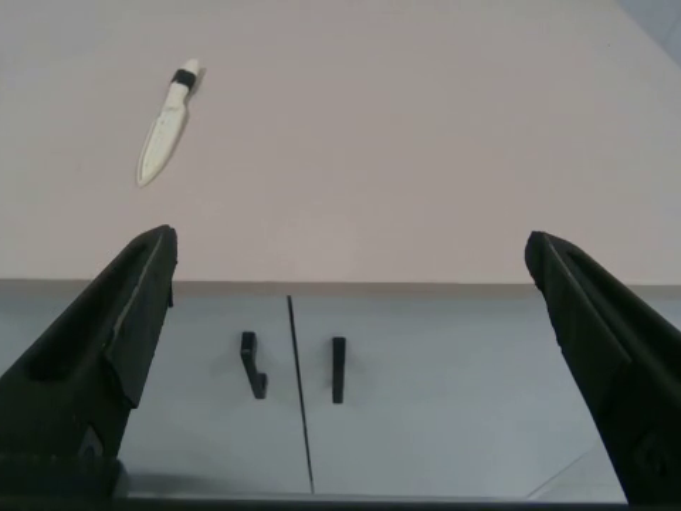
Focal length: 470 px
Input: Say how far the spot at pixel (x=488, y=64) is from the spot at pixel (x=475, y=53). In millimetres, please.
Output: My estimate is 24 mm.
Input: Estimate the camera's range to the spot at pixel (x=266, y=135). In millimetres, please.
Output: The spot at pixel (x=266, y=135) sits about 406 mm away.
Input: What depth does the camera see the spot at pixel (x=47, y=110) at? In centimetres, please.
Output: Roughly 41.5 cm from the viewpoint.
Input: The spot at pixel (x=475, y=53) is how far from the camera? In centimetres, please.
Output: That's 50.1 cm.
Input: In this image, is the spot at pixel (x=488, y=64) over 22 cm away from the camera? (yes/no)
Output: yes
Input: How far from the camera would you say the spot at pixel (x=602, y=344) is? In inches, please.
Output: Its depth is about 3.7 in.
